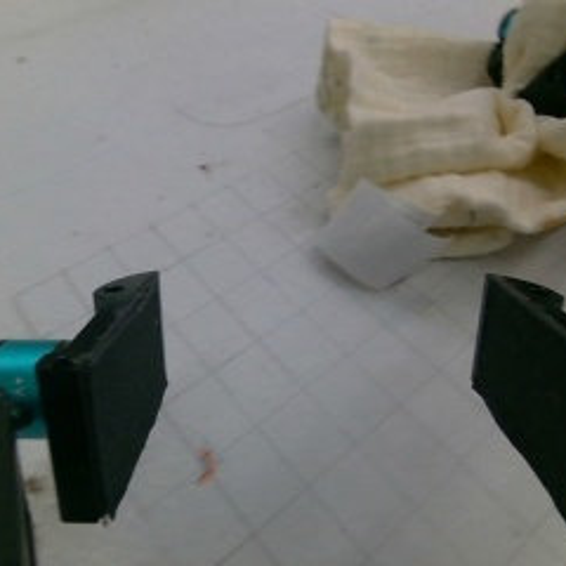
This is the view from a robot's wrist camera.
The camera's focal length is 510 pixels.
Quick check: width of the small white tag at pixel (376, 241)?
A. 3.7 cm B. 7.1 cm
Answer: A
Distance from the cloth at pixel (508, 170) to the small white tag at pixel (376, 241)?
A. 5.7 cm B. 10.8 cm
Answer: A
